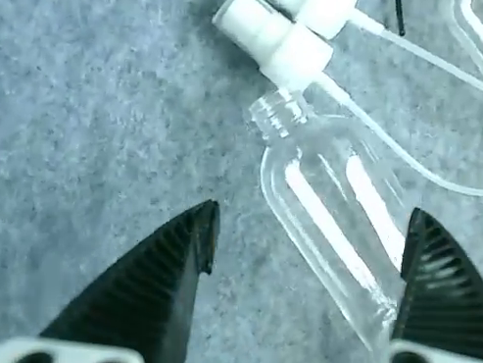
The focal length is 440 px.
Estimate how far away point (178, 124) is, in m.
0.159
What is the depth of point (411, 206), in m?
0.186
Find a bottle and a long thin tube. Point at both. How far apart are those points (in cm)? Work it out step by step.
Bottle: at (333, 197), depth ~ 17.6 cm
Long thin tube: at (331, 87), depth ~ 16.4 cm
Gap in the image plane ~ 4.3 cm
Depth gap = 17.6 - 16.4 = 1.2 cm
Total distance = sqrt(gap in the image plane**2 + depth gap**2) = sqrt(4.3**2 + 1.2**2) = 4.5 cm
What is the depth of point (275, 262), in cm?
16.8
